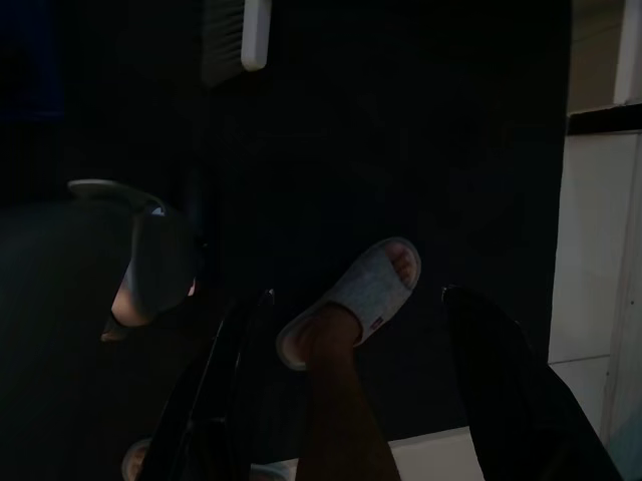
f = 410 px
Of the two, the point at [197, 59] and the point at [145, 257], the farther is the point at [197, 59].
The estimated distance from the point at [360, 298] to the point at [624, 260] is 0.729 m.
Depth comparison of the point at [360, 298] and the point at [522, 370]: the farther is the point at [360, 298].
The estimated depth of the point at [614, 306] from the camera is 1.013 m.
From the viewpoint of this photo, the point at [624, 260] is 0.990 m away.
